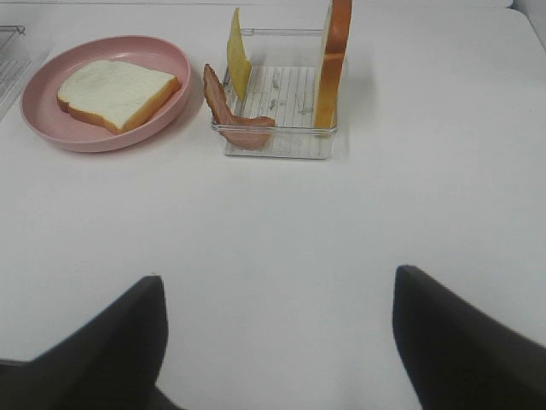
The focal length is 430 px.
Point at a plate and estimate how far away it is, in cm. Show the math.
Position in the image: (54, 124)
Edge pixels: (22, 115), (190, 73)
Apparent size = √((190 − 22)² + (115 − 73)²) = 173 px
Real size ≈ 20.0 cm
Depth = focal length × real size / apparent size = 430 × 20.0 / 173 = 49.7 cm
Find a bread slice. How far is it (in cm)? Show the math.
Position in the image: (111, 94)
Edge pixels: (62, 83), (158, 107)
Apparent size = √((158 − 62)² + (107 − 83)²) = 99 px
Real size ≈ 13.0 cm
Depth = focal length × real size / apparent size = 430 × 13.0 / 99 = 56.5 cm
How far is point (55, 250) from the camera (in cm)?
41.2
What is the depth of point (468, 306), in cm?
9.4
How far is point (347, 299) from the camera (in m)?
0.366
